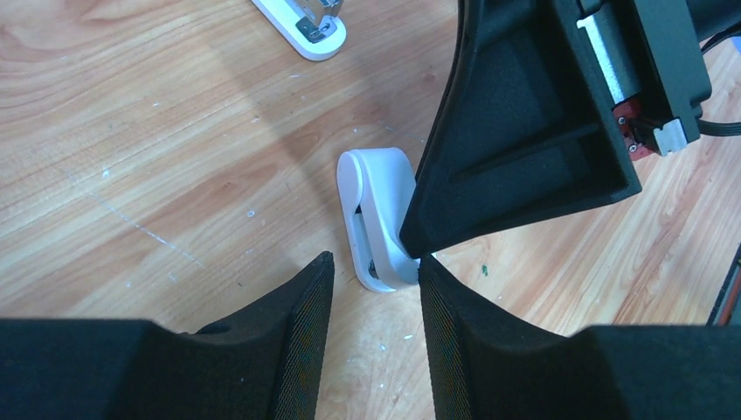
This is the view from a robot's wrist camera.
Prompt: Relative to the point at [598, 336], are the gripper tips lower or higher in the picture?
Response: In the picture, the gripper tips appear higher than the point at [598, 336].

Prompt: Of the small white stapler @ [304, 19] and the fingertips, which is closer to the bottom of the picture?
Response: The fingertips are nearer the bottom of the picture than the small white stapler @ [304, 19].

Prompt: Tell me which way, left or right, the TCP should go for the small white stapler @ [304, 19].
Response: Left, I think.

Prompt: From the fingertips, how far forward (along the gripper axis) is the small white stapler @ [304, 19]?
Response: Something like 11.1 cm.

